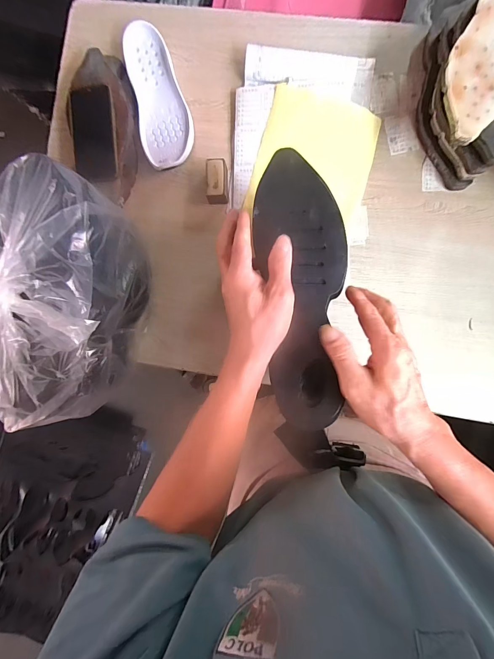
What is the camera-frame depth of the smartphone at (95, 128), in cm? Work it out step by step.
Edge pixels: (88, 86), (96, 182)
True span across the view ≈ 16.9 cm
Apparent span = sqrt((96 - 88)^2 + (182 - 86)^2) = 96 px
Focal length ≈ 320 px
Distance = focal length * true span / apparent span = 320 * 16.9 / 96 = 56.3 cm
